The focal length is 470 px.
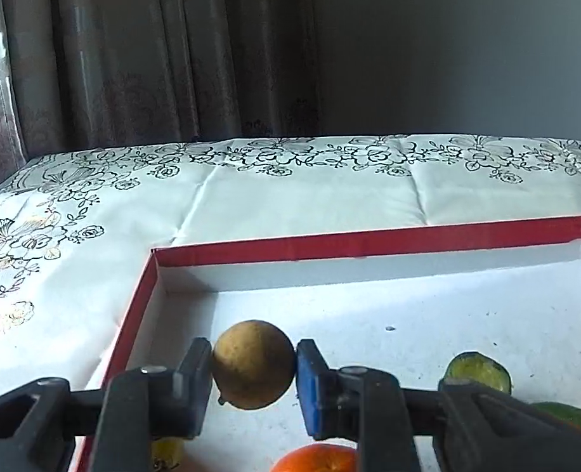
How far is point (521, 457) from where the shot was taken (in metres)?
0.062

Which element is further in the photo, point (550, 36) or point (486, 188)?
point (550, 36)

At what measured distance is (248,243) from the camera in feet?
0.954

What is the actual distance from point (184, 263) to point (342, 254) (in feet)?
0.326

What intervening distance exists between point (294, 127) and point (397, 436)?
4.059ft

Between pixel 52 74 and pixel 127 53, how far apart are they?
0.144m

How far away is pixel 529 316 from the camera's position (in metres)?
0.261

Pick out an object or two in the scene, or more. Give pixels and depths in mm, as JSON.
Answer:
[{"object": "red-walled tray", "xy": [333, 245], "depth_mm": 294}, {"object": "small yellow-green fruit", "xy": [168, 452], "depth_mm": 171}, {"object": "round brown fruit", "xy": [254, 363], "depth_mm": 132}]

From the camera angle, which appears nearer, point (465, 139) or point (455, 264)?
point (455, 264)

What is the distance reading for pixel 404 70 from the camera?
3.650 feet

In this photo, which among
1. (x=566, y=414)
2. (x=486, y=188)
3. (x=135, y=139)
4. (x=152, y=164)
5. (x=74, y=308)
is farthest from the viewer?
(x=135, y=139)

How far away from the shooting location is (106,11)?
2.051ft

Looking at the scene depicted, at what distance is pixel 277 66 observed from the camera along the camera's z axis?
1.138 m

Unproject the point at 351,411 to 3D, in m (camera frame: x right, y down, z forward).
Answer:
(0.014, 0.039, 0.099)

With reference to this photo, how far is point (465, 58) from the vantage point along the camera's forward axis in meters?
1.018

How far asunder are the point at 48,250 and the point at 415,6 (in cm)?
100.9

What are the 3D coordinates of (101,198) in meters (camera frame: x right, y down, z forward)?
(-0.185, -0.037, 0.439)

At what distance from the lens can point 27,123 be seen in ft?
1.904
